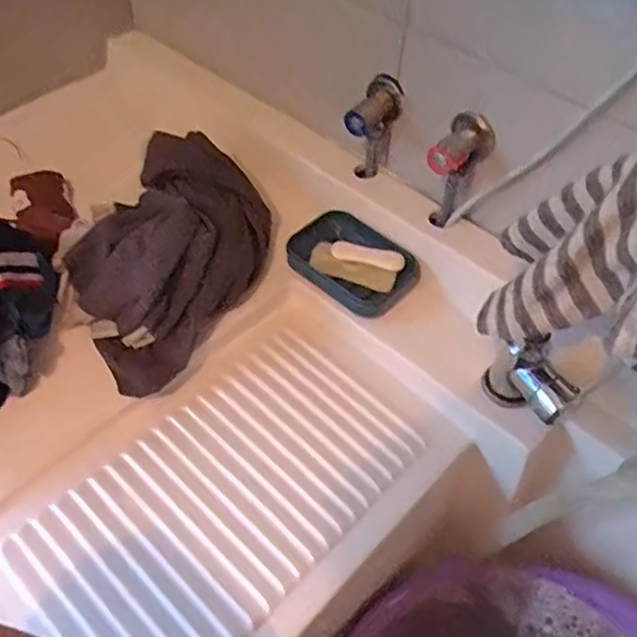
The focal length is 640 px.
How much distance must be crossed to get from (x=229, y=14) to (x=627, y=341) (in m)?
0.57

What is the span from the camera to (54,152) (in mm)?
856

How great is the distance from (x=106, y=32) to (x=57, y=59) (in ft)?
0.24

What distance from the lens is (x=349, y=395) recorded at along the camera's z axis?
61.0cm

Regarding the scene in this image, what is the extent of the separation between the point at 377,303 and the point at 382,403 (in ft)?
0.37

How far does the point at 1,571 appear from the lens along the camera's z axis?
0.51m

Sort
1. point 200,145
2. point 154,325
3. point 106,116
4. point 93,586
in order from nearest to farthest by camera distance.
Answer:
point 93,586 < point 154,325 < point 200,145 < point 106,116

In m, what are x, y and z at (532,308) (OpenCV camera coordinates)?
(0.155, -0.007, 0.462)

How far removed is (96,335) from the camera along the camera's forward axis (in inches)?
24.25

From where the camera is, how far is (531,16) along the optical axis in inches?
23.85

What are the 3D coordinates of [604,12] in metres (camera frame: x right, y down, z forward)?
(0.266, -0.284, 0.595)

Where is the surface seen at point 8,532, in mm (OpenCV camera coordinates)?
(-248, 171, 512)

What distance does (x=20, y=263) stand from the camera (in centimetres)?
58.1

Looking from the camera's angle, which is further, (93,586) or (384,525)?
(384,525)

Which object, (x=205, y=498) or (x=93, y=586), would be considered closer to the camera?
(x=93, y=586)

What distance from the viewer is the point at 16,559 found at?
0.51m

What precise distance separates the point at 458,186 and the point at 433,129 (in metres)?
0.07

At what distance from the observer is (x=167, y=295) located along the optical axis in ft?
2.01

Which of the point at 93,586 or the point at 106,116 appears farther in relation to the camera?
the point at 106,116

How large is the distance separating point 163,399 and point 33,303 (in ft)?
0.48

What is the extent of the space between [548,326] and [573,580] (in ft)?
0.91

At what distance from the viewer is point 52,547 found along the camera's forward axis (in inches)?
19.87

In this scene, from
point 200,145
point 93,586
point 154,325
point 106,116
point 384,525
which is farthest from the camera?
point 106,116
